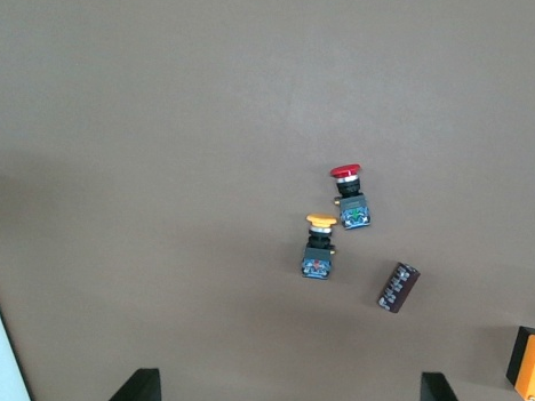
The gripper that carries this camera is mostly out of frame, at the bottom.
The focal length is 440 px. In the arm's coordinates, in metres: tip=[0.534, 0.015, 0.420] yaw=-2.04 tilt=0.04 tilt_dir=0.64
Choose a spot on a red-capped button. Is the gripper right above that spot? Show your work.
Red-capped button: pixel (342, 171)
Spot straight below the gripper: (322, 237)
Gap right in the picture ≈ 0.025 m
Gap up in the picture ≈ 0.083 m
Picture right, in the arm's axes = (cos(yaw), sin(yaw)) = (cos(-2.04), sin(-2.04)) = (-0.452, -0.892)
Picture up, in the arm's axes = (-sin(yaw), cos(yaw)) = (0.892, -0.452)
Move = gap right * picture right + gap up * picture up = 0.025 * (-0.452, -0.892) + 0.083 * (0.892, -0.452) = (0.063, -0.060) m
Goal = tip + move = (0.534, 0.015) + (0.063, -0.060) = (0.597, -0.045) m
Length of the move = sqrt(0.063^2 + (-0.060)^2) = 0.087 m
Lined up (within 0.02 m)? 0.087 >= 0.02, so no
